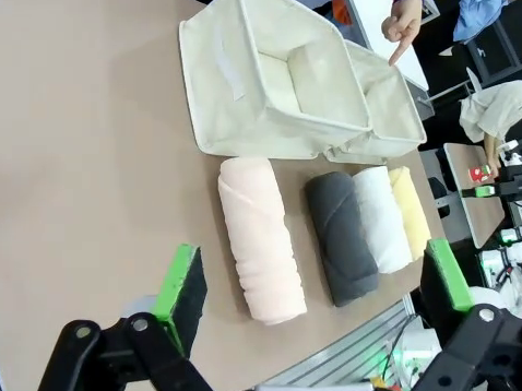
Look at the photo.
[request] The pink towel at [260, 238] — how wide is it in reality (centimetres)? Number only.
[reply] 7.6
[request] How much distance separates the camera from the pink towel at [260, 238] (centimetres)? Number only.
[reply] 47.6
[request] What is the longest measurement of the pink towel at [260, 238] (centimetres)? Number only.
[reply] 21.4
